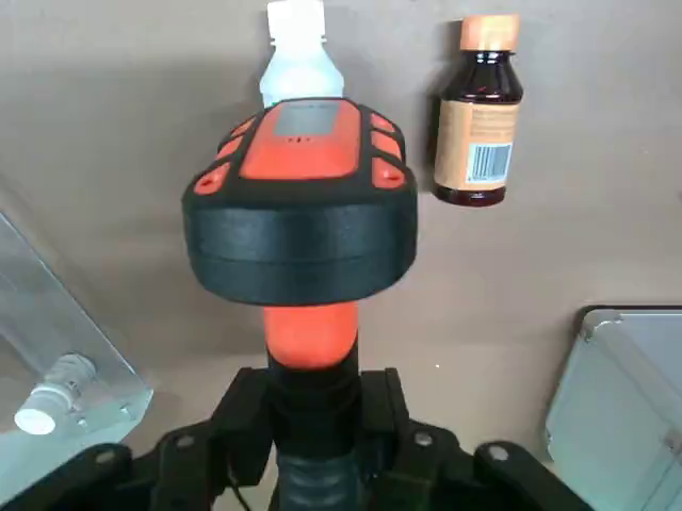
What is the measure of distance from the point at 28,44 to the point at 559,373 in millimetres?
455

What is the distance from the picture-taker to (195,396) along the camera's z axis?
0.37 meters

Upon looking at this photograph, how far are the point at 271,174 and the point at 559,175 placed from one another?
249mm

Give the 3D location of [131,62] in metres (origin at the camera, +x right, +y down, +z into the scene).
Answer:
(-0.123, -0.114, 0.236)

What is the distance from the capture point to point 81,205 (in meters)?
0.28

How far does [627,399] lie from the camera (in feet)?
0.92

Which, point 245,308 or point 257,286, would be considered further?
point 245,308

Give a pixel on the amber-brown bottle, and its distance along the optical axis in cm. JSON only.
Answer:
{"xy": [476, 112], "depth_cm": 21.8}

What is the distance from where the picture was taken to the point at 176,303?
0.32 metres

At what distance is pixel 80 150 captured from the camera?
0.26 meters

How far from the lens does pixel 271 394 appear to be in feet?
0.39

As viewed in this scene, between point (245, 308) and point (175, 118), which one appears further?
point (245, 308)

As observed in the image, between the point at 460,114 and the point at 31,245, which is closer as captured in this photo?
the point at 460,114

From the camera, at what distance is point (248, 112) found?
25.2cm

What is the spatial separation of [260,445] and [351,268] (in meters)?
0.06

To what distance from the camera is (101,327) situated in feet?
1.08

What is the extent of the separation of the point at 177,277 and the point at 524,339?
0.29m

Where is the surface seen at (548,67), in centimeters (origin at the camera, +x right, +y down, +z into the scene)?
(12.2, -11.5, 24.4)
